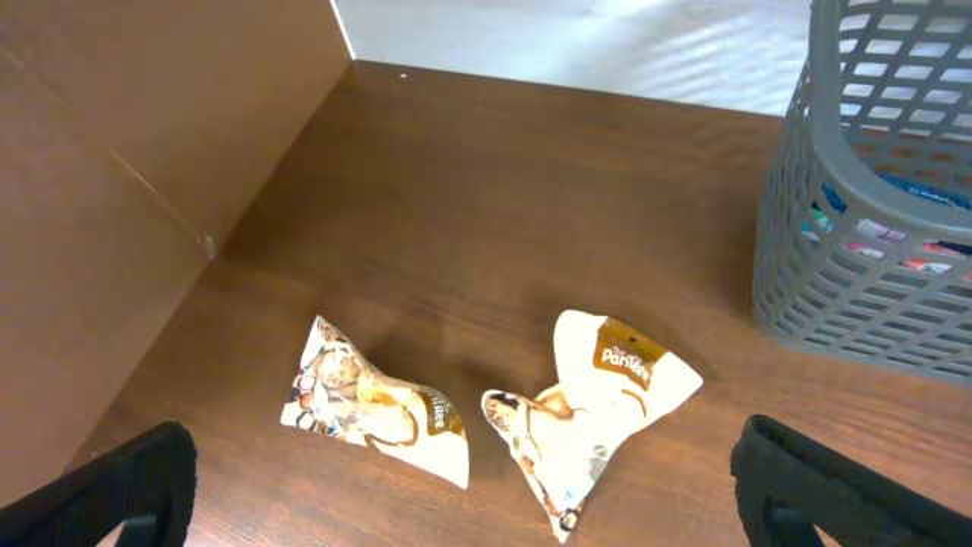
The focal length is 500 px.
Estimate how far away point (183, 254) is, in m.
0.623
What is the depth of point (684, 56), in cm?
65.0
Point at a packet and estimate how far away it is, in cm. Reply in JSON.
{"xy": [375, 411], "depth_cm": 48.2}
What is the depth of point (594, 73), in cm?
72.0
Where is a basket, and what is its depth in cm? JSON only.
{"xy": [861, 275], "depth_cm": 34.2}
